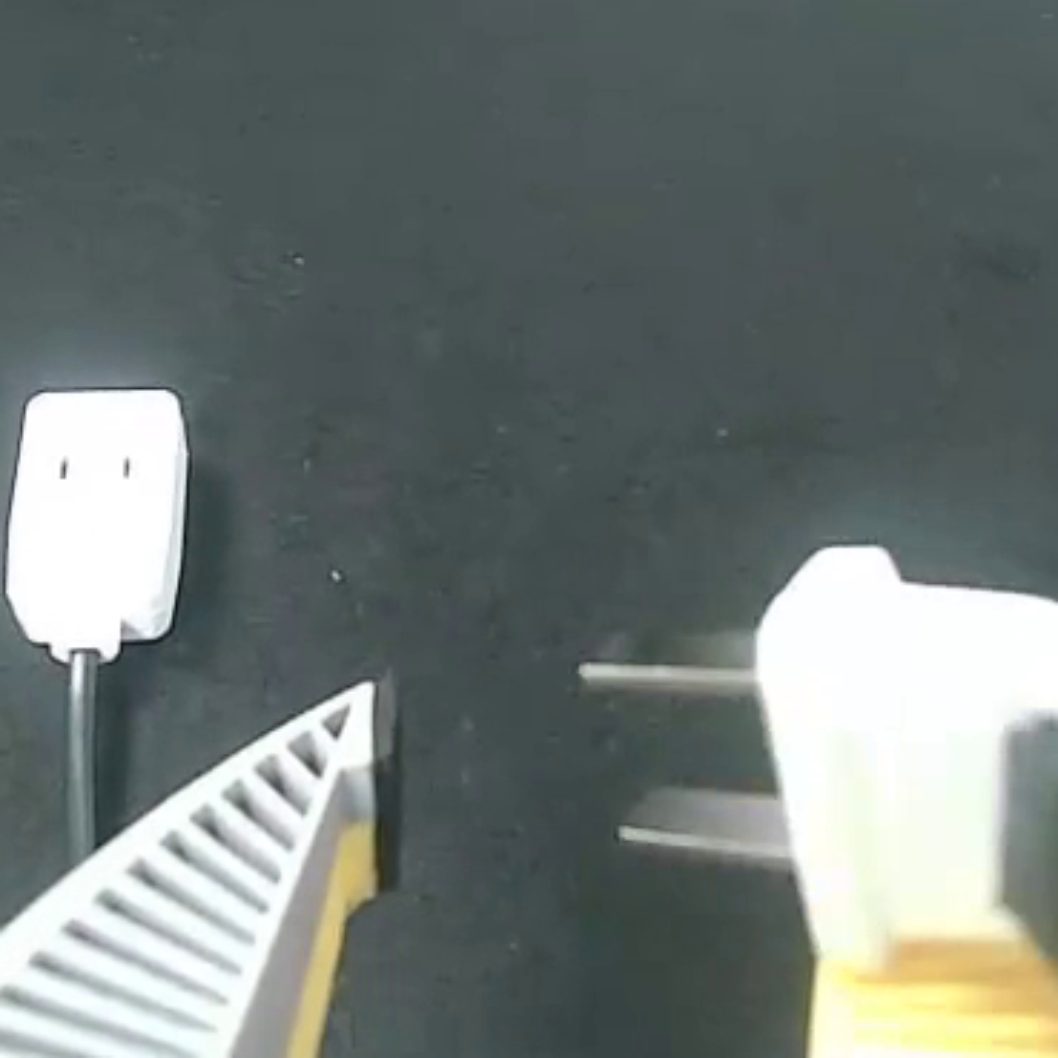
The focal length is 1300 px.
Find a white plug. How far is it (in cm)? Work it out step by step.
Location: (101, 465)
Opposite edges: (9, 519), (180, 530)
Size in pixels = √((180 - 9)² + (530 - 519)²) = 171 px
Physical size ≈ 3.2 cm
Distance = focal length × physical size / size in pixels = 1300 × 3.2 / 171 = 24.3 cm
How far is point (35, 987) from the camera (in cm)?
8.6
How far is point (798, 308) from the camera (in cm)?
33.0
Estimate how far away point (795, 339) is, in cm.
32.3
